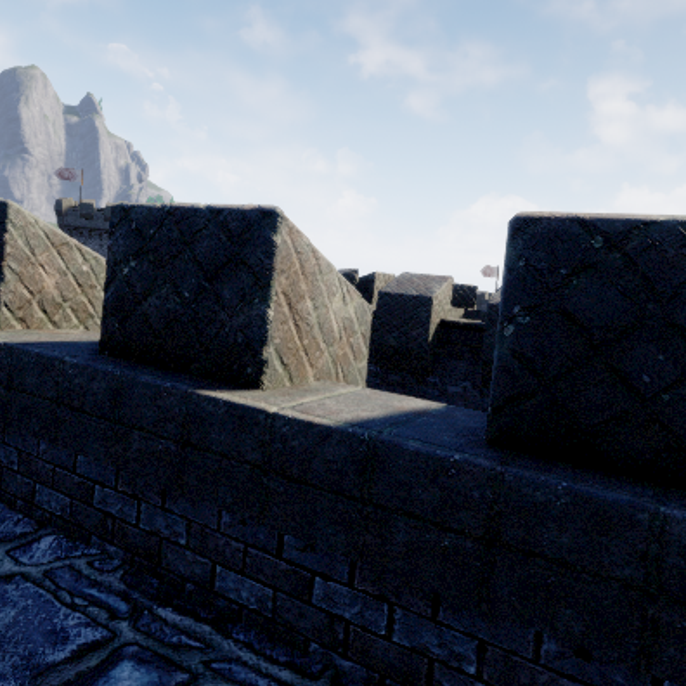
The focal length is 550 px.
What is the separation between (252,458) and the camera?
2655 millimetres

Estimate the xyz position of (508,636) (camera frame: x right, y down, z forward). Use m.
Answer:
(0.60, 1.05, 2.10)

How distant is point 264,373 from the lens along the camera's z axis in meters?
2.99

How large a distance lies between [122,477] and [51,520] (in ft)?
2.38

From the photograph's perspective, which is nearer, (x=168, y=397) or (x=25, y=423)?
(x=168, y=397)

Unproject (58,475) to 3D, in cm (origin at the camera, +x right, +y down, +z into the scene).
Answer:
(-171, 78, 342)

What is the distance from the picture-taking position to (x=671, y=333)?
2010mm

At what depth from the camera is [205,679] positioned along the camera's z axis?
2359mm

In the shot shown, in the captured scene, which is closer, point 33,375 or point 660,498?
point 660,498

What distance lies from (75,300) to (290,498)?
312 centimetres

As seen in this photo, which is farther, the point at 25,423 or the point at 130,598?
the point at 25,423

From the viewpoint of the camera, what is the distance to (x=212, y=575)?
282 cm

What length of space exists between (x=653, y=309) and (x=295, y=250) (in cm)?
178

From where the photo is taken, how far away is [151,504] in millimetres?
3021

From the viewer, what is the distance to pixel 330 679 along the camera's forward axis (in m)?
2.43

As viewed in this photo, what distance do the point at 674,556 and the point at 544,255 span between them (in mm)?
1128

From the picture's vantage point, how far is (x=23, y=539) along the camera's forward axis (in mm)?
3286

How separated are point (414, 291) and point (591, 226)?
34.1 feet

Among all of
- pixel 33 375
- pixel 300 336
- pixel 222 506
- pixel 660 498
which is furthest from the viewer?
pixel 33 375

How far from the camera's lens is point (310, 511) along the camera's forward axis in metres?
2.50

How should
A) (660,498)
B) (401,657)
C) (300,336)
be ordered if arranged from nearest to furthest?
(660,498) < (401,657) < (300,336)

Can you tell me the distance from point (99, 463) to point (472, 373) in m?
9.98

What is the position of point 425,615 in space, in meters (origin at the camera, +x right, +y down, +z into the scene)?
(0.32, 1.05, 2.26)
